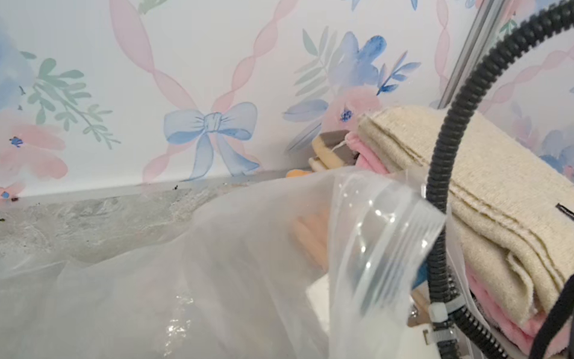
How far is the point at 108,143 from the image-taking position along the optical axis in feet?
1.908

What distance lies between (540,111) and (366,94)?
1.044ft

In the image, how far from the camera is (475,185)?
1.371ft

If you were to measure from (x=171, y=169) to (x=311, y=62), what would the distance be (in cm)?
26.8

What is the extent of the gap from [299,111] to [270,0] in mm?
175

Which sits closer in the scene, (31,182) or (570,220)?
(570,220)

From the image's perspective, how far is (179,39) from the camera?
55.9cm

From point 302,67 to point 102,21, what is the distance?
0.912 ft

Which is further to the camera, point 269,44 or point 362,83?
point 362,83

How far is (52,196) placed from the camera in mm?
570

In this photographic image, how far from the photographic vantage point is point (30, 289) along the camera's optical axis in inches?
17.17

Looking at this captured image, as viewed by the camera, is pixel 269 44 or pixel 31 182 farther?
pixel 269 44

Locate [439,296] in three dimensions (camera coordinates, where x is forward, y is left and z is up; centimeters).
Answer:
(18.3, -7.4, -5.3)

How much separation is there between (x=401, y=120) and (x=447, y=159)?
1.136 ft

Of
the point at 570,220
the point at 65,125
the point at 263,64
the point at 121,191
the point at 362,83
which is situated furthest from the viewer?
the point at 362,83

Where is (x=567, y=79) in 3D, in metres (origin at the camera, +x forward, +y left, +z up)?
(0.655, -0.483, 0.160)

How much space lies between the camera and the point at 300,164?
769 millimetres

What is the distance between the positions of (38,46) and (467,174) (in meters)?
0.489

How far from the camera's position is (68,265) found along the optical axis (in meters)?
0.465

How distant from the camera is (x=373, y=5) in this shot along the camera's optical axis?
0.661 metres

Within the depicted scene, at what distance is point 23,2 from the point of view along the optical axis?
474mm

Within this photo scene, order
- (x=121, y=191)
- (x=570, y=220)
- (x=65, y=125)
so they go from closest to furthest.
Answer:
(x=570, y=220) < (x=65, y=125) < (x=121, y=191)

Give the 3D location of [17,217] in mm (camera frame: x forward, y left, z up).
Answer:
(512, 307, -45)
